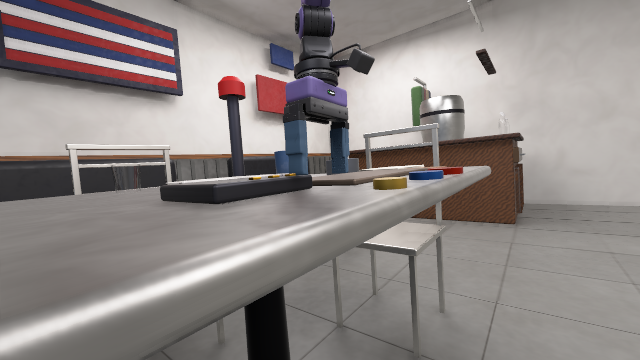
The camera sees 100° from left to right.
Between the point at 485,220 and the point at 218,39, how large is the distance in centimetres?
450.8

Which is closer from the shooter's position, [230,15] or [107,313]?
[107,313]

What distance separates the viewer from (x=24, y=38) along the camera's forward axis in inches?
95.83

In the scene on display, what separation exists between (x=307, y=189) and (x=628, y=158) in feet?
16.477

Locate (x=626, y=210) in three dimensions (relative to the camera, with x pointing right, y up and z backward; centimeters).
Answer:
(370.3, -36.9, -325.5)

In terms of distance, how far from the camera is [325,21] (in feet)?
1.280

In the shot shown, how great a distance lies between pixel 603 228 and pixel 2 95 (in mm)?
5777

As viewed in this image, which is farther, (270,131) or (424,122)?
(270,131)

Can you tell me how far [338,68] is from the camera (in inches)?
15.73

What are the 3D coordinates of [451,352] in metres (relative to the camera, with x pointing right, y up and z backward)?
(0.535, -0.702, -1.097)

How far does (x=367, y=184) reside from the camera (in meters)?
0.407

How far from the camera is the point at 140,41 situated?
10.358 ft

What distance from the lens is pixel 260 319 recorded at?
0.674 meters

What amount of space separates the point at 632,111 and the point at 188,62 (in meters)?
5.865

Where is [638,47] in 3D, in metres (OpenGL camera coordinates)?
(3.931, 1.636, -3.326)

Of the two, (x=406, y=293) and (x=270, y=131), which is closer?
(x=406, y=293)

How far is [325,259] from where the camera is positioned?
0.162 m

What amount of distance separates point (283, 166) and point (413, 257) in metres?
0.617

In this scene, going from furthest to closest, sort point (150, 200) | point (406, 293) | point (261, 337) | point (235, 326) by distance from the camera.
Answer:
point (406, 293), point (235, 326), point (261, 337), point (150, 200)

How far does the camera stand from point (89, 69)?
109.71 inches

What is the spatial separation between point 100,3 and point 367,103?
171.54 inches

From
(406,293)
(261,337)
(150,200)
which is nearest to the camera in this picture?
(150,200)

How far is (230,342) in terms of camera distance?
1262 mm
